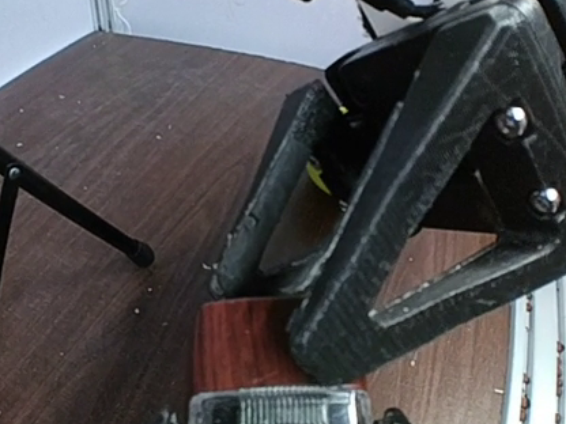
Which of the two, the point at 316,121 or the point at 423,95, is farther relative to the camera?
the point at 316,121

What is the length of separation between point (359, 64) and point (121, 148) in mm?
398

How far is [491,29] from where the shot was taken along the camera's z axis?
0.079 metres

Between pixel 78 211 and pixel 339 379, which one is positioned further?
pixel 78 211

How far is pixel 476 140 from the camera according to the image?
94 millimetres

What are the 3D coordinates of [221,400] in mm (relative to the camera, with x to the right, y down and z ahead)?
(-12, 37, 85)

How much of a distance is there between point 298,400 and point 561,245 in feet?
0.224

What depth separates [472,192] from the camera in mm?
129

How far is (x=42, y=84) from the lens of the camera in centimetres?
58.4

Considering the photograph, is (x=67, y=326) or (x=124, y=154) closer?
(x=67, y=326)

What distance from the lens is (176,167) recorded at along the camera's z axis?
0.454 meters

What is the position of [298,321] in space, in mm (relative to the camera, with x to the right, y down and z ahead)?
(3, 21, 86)

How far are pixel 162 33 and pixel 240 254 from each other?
76.8 cm

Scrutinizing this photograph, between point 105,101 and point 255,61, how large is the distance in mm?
225

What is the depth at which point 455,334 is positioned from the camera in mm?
325

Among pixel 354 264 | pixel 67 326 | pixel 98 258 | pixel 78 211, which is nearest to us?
pixel 354 264

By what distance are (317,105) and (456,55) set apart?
0.065 meters

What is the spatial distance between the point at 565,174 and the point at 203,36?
0.762 meters

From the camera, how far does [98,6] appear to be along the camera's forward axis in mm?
754

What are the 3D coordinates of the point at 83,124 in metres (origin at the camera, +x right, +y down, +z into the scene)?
(-0.240, -0.105, 0.510)

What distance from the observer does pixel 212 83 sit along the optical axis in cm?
58.8

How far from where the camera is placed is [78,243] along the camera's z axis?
0.371m

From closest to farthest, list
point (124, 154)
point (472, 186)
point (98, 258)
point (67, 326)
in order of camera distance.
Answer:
1. point (472, 186)
2. point (67, 326)
3. point (98, 258)
4. point (124, 154)
